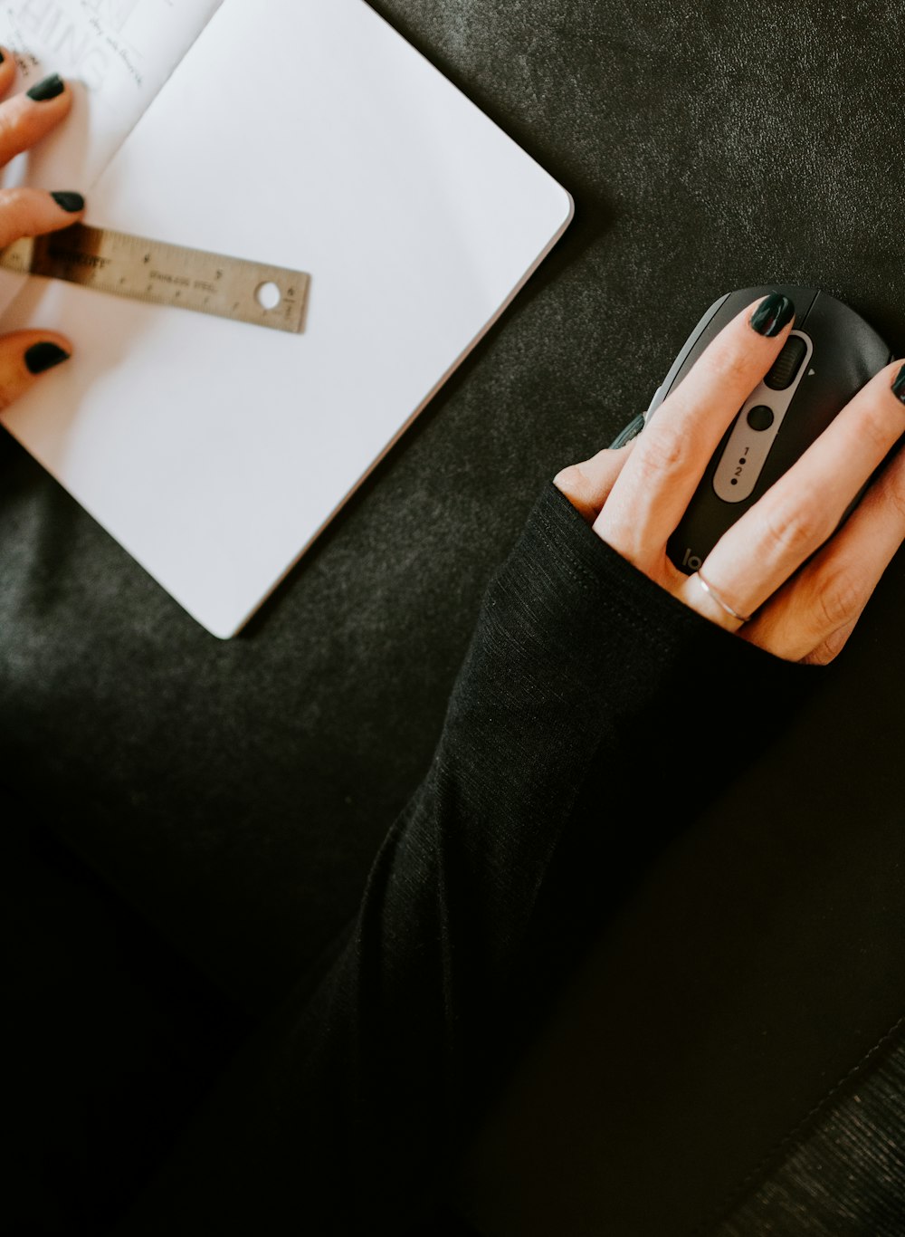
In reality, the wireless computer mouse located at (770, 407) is 7 cm wide.
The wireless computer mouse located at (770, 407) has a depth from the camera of 31 cm.
